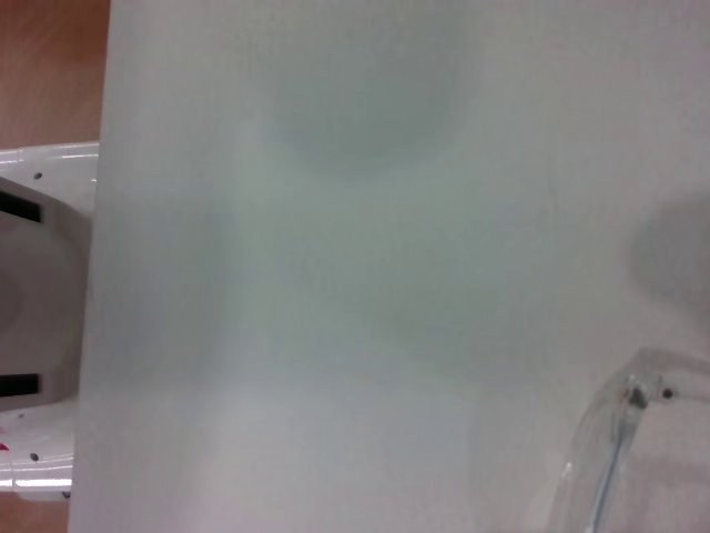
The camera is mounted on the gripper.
Euclidean distance the surface at column 599, row 267 to the surface at column 473, row 248	4.1 cm
the surface at column 493, row 238 z distance from camera	22.5 cm
the surface at column 356, row 442 ↔ the surface at column 115, row 419 distance	8.2 cm
